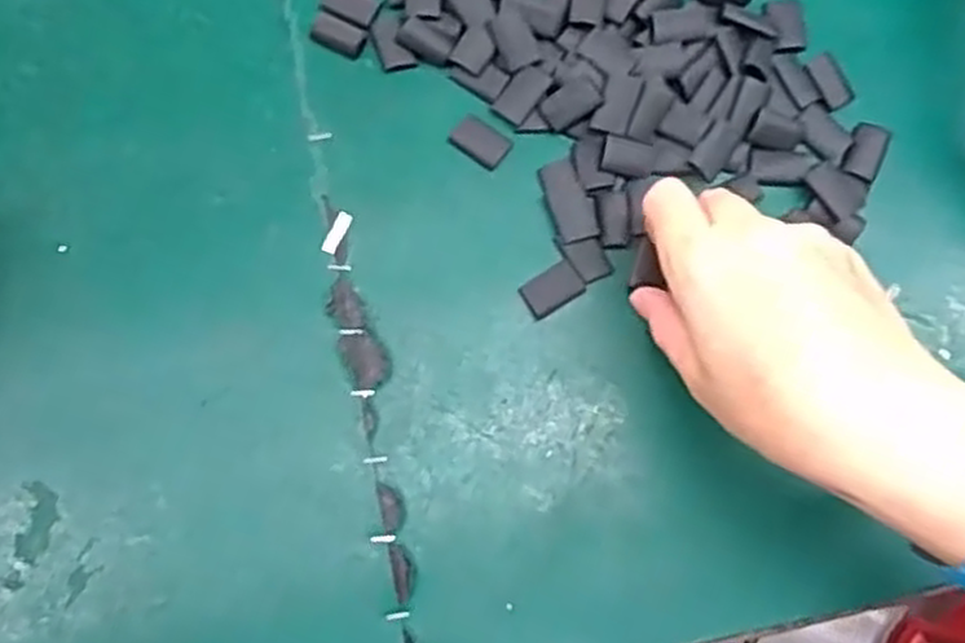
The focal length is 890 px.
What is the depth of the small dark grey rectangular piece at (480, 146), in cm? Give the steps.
Opposite edges: (456, 125), (504, 159)
Physical size: about 2.6 cm
Size in pixels = sqrt((504 - 456)^2 + (159 - 125)^2) = 59 px
Distance from the camera = focal length * physical size / size in pixels = 890 * 2.6 / 59 = 39.2 cm
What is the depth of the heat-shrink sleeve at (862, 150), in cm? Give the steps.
Opposite edges: (875, 125), (856, 179)
Physical size: about 2.5 cm
Size in pixels = sqrt((875 - 856)^2 + (179 - 125)^2) = 57 px
Distance from the camera = focal length * physical size / size in pixels = 890 * 2.5 / 57 = 39.0 cm
